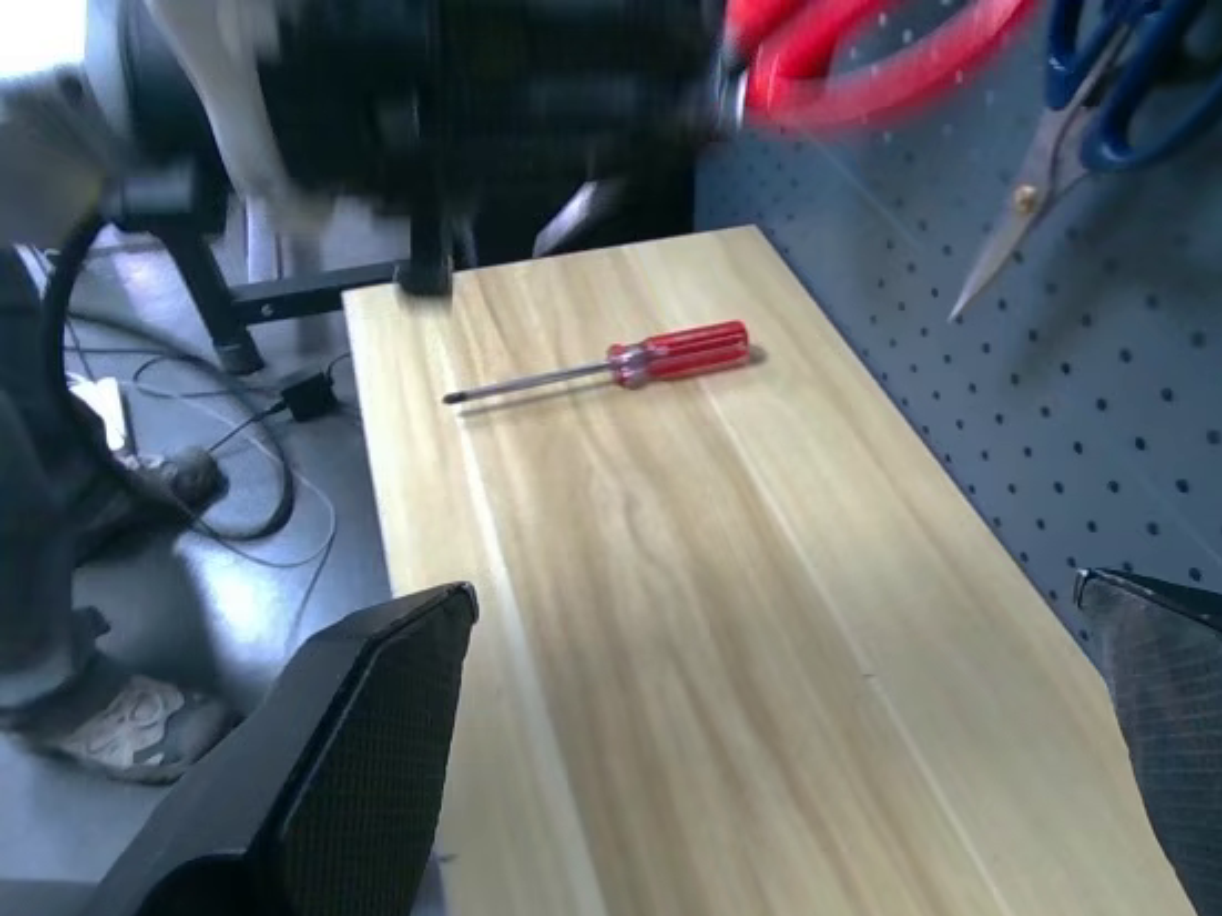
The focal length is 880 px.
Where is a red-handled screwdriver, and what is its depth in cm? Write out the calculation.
Pixel: (706, 349)
Endpoints: (451, 403), (748, 339)
Span in the image = √((748 − 451)² + (403 − 339)²) = 304 px
Real span ≈ 17.1 cm
Distance from the camera = focal length × real span ÷ span in the image = 880 × 17.1 ÷ 304 = 49.5 cm
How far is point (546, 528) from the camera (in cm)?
42.2
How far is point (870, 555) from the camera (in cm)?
41.7
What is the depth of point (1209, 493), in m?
0.306
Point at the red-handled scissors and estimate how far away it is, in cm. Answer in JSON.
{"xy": [781, 43], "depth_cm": 21.4}
